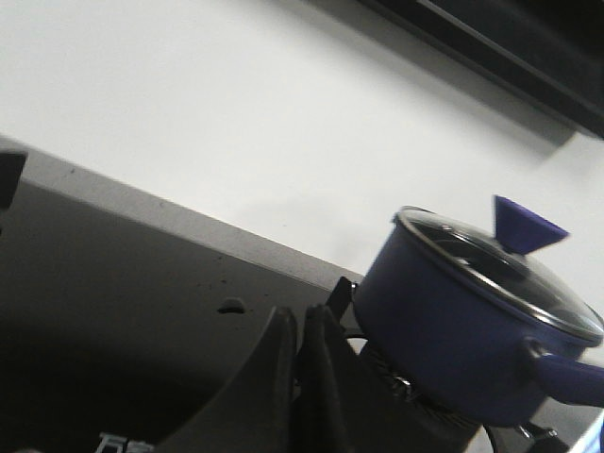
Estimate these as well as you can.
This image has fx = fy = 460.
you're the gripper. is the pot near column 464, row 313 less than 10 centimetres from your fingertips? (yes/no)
No
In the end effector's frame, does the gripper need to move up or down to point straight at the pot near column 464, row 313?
Down
